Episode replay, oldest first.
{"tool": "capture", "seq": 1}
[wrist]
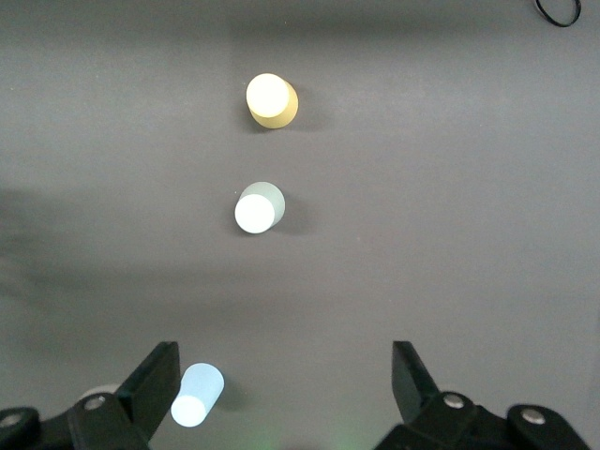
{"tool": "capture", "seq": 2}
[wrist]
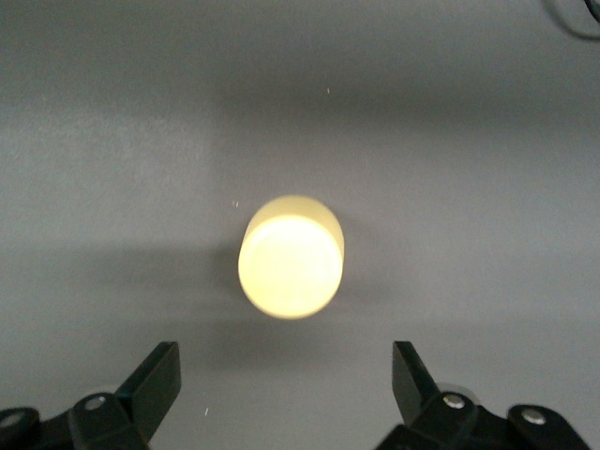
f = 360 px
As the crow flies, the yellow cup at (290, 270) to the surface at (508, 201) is 189mm.
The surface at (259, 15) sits 261mm from the camera.
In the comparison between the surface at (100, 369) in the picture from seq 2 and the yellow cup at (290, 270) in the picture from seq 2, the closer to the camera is the yellow cup at (290, 270) in the picture from seq 2.
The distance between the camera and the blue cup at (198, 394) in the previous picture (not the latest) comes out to 586mm.
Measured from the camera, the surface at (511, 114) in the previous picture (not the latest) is 556mm away.
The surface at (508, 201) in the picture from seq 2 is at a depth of 275mm.
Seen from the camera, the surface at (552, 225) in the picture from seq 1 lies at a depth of 588mm.
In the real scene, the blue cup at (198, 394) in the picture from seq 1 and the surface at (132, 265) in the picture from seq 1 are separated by 245mm, point to point.
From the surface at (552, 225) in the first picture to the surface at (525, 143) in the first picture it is 143mm.
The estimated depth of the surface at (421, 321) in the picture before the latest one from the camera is 628mm.
